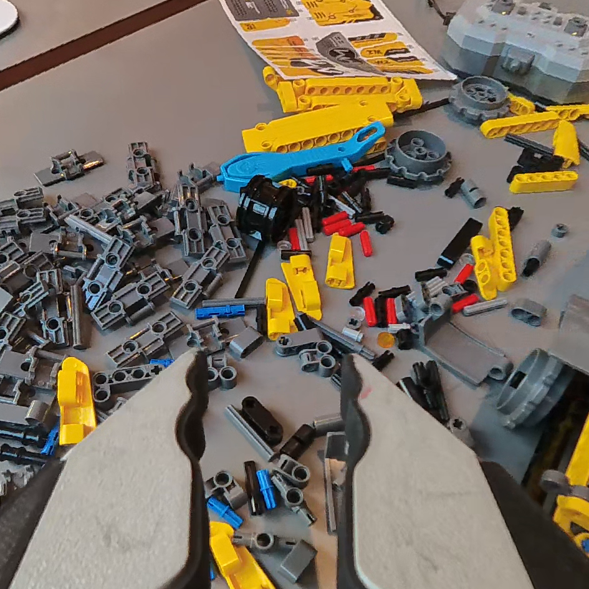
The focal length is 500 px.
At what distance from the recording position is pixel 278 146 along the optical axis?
0.323 m

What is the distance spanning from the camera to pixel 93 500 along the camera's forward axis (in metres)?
0.077

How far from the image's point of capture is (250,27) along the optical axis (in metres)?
0.426

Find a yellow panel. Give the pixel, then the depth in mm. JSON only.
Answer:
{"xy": [240, 571], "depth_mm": 166}

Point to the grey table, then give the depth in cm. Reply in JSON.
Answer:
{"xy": [131, 20], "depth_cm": 42.5}

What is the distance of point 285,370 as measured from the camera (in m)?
0.231

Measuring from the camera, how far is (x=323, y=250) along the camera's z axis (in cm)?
28.4

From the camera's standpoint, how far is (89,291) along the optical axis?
0.243 meters

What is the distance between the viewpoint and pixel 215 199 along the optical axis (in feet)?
0.996

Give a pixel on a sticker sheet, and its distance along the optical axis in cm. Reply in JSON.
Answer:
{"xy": [326, 20], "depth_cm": 44.5}

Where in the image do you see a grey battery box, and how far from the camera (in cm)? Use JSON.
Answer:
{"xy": [526, 43], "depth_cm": 37.5}

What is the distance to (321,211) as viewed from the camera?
30.0cm
